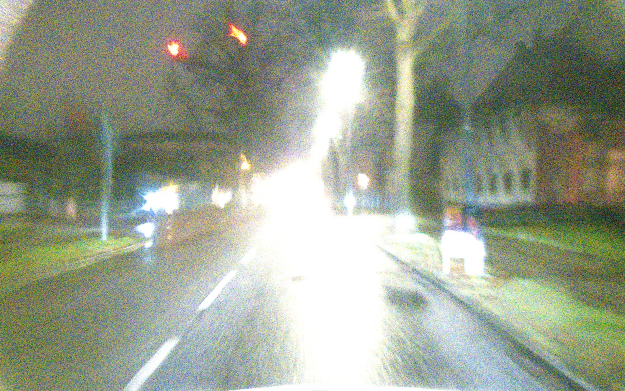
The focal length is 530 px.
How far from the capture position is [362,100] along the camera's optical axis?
40331 mm

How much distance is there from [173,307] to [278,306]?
1.40m

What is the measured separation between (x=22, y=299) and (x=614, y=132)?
88.4 ft

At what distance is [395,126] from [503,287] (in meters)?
8.26

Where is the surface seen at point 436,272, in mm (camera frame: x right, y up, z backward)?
(2107, -1360, -9350)

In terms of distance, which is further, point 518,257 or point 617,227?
point 617,227

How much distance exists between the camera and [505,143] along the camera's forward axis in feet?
133

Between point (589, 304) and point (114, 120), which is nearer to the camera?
point (589, 304)

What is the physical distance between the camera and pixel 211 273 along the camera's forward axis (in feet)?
31.8

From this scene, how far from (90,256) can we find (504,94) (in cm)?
4101

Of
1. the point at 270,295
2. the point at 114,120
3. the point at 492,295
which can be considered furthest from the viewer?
the point at 114,120

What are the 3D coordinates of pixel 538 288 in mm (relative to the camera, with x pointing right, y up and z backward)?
(3131, -1303, -7450)

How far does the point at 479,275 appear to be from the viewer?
878 cm

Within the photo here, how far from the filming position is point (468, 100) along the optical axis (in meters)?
9.03

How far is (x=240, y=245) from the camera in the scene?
1500cm

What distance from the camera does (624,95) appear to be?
35.0 meters

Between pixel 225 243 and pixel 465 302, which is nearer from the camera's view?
pixel 465 302

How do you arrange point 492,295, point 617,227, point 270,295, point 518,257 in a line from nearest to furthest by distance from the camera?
1. point 492,295
2. point 270,295
3. point 518,257
4. point 617,227

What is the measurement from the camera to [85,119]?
4110cm

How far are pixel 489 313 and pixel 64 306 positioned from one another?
5650 millimetres

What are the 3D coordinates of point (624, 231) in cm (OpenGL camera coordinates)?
(1105, -135, -1892)

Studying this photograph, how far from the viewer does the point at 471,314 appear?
668 centimetres

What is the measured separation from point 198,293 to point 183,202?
2825 centimetres
